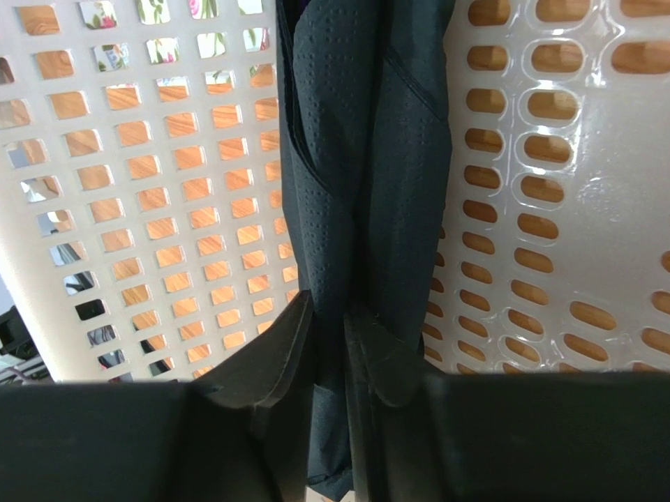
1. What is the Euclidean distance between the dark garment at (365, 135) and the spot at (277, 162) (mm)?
The distance is about 57 millimeters.
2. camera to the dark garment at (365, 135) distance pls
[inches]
4.3 inches from the camera.
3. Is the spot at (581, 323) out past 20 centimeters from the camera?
No.
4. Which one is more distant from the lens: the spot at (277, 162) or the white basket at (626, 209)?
The spot at (277, 162), I'd say.
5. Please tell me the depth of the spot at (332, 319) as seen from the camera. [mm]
122 millimeters.
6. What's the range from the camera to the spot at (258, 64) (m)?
I'd estimate 0.142 meters.
